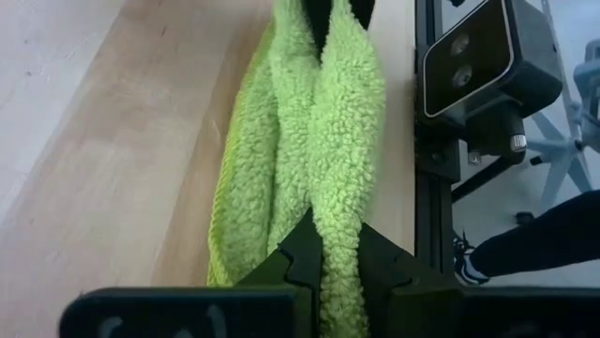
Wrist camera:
Operator: Estimate, in the real 3D scene, the distance from the spot at column 251, row 294 to the spot at column 382, row 248. Say it as you would aloud.
Robot: Forty-eight millimetres
Operator: Find the distance between the spot at column 251, row 294 and the camera. Say it as you would aloud.
Robot: Thirty-four millimetres
Operator: how far away is the spot at column 265, row 276 from the camera in this shot
Say it as you would aloud.
Robot: Sixty-two millimetres
